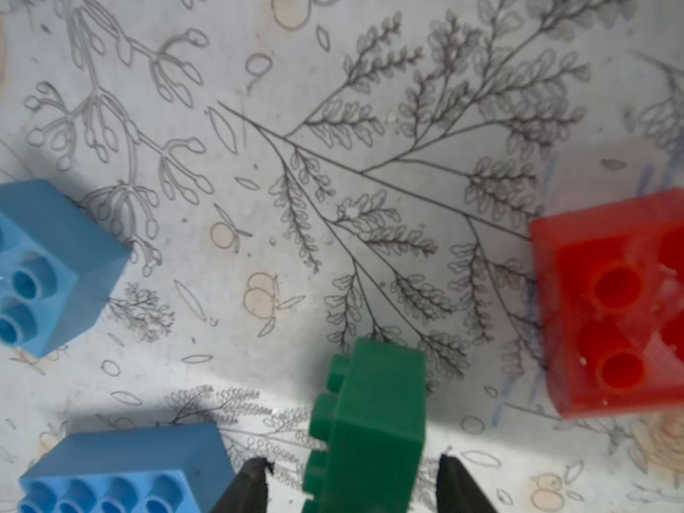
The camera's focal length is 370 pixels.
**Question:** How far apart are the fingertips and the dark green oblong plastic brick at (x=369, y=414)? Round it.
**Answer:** 3 centimetres.

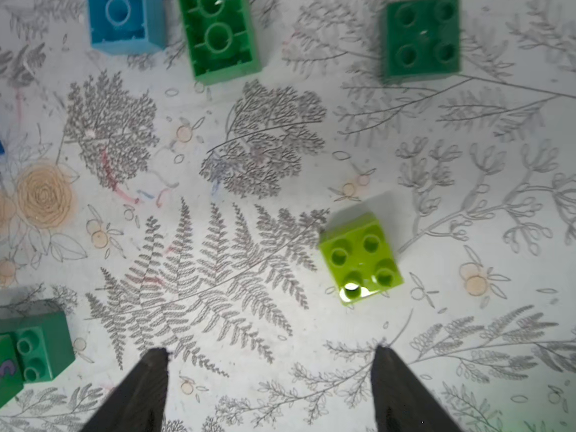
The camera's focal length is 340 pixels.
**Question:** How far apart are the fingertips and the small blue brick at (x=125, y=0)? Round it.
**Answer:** 17 centimetres.

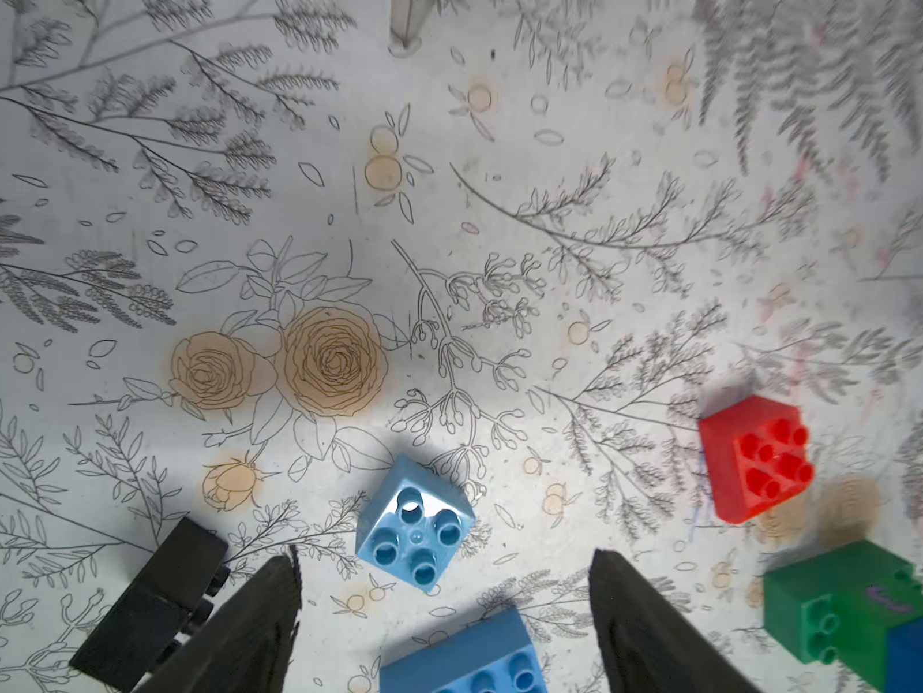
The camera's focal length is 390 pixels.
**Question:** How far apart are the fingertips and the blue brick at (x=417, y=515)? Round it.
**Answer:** 4 centimetres.

